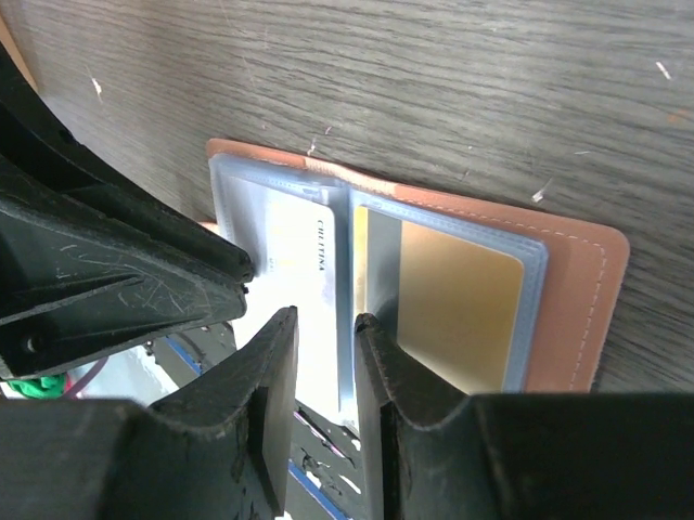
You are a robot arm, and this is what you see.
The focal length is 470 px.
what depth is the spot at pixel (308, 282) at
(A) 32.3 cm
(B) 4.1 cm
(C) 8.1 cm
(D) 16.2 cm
D
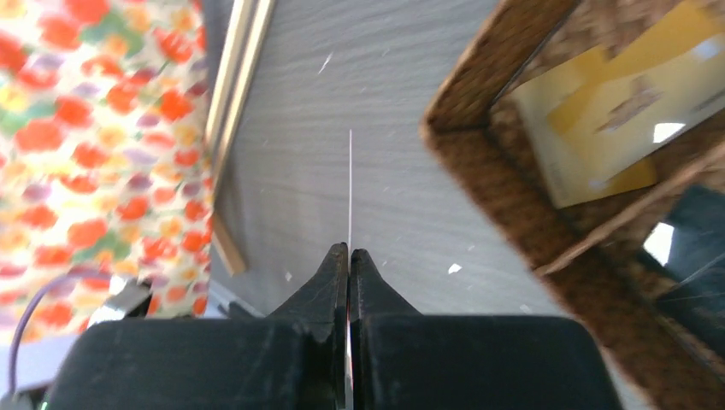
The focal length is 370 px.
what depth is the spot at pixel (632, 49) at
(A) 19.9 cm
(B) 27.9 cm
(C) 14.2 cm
A
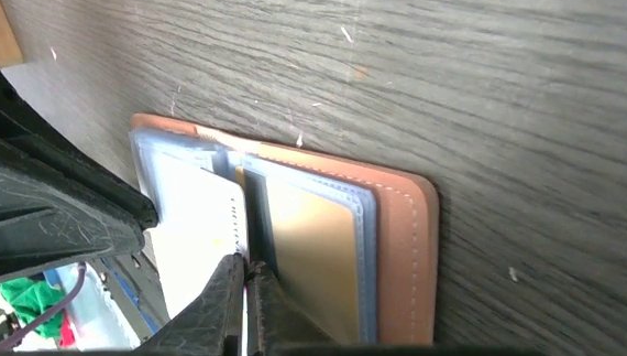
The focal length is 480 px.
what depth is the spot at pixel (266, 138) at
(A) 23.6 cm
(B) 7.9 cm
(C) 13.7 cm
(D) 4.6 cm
C
